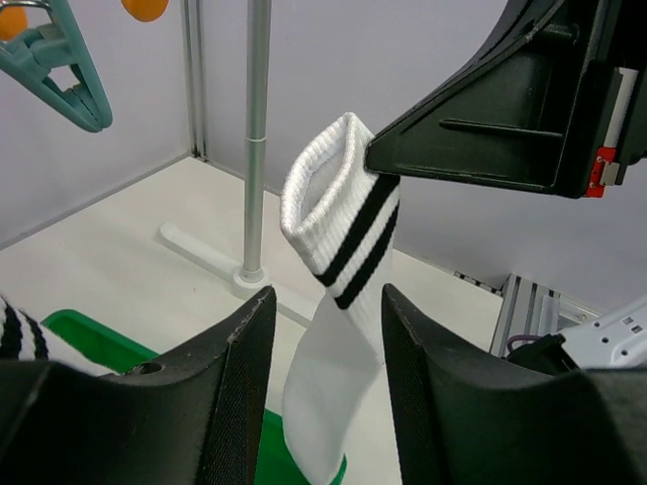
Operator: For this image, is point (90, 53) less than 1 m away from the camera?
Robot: yes
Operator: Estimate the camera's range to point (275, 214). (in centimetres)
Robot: I'd say 76.2 cm.
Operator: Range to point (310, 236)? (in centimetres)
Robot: Its depth is about 14.5 cm.
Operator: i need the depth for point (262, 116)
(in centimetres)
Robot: Point (262, 116) sits about 42.3 cm away.
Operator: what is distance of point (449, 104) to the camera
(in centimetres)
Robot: Point (449, 104) sits about 16.3 cm away.
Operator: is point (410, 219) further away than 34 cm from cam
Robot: yes
